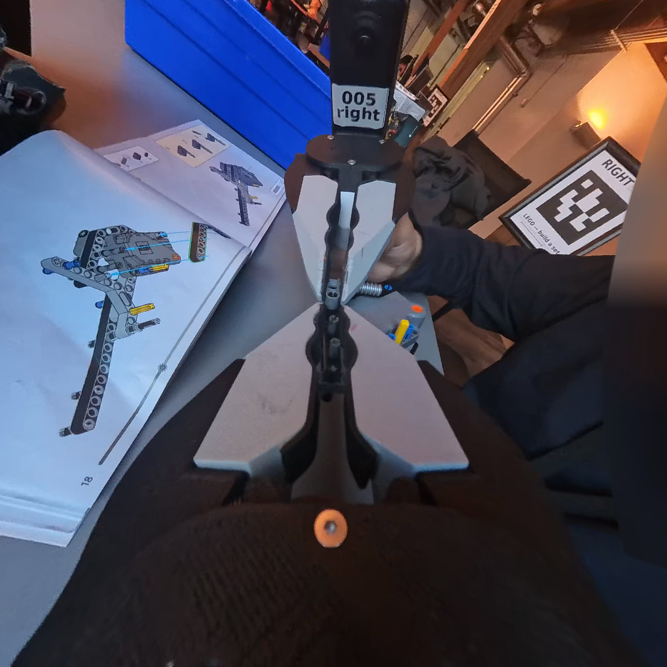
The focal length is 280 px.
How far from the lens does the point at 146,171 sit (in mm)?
223

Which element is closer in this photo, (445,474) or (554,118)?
(445,474)

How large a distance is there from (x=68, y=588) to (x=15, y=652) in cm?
7.6

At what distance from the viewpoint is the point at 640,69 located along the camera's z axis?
362.2 cm

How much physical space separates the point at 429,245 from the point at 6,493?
0.369 meters

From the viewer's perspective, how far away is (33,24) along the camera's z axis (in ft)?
0.828

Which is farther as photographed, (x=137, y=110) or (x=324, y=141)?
(x=137, y=110)

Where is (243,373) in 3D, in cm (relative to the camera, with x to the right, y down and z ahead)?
(-2.9, 1.3, 9.0)

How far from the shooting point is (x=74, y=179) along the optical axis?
156 millimetres

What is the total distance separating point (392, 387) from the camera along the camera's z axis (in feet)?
0.277

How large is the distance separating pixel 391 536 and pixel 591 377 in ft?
1.051

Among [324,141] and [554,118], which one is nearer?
[324,141]

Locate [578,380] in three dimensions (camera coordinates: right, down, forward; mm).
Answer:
(239, 46, 273)

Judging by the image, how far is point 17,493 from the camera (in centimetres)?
9.6

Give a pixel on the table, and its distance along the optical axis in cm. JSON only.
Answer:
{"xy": [274, 274], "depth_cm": 24.7}

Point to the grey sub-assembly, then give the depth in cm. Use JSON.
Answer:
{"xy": [408, 324], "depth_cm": 17.7}

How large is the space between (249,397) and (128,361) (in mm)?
90

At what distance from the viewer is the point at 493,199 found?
1.101 meters

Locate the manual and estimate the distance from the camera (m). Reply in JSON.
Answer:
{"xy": [90, 288], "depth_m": 0.138}

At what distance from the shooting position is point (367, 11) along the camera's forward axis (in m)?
0.152

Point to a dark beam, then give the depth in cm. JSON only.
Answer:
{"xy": [334, 355], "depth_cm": 13.7}
